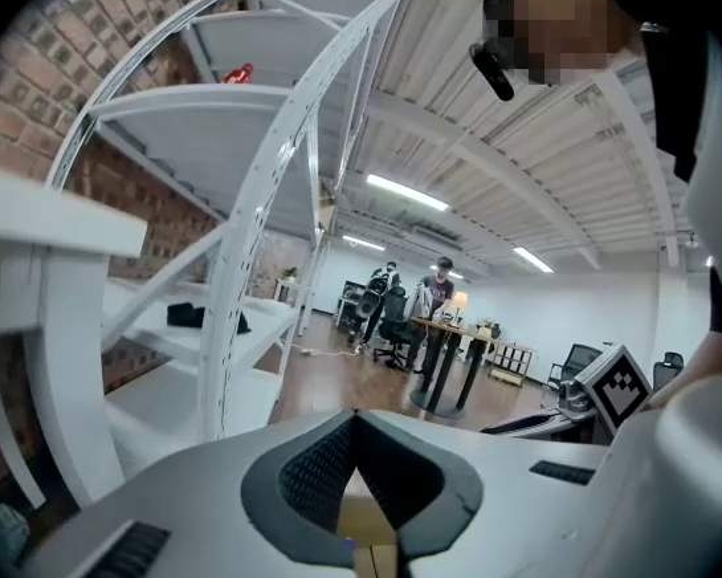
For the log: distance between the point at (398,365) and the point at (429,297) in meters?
approx. 1.07 m
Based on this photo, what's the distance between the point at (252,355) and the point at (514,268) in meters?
approx. 6.29 m
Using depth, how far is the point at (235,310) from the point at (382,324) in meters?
approx. 2.80 m
